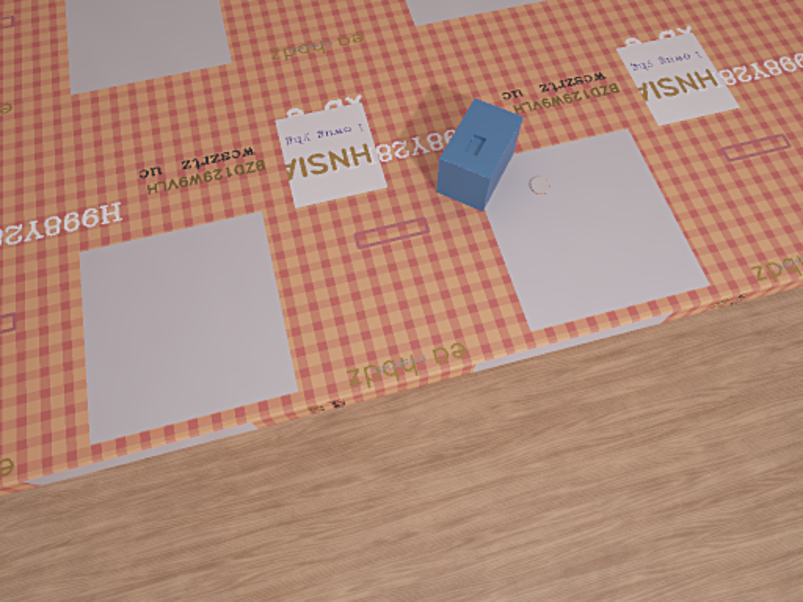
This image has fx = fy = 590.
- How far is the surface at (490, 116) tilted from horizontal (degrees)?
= 0
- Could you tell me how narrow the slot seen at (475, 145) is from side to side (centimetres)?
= 1
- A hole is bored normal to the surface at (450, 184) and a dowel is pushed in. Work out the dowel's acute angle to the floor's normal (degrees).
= 90
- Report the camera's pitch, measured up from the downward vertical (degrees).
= 24
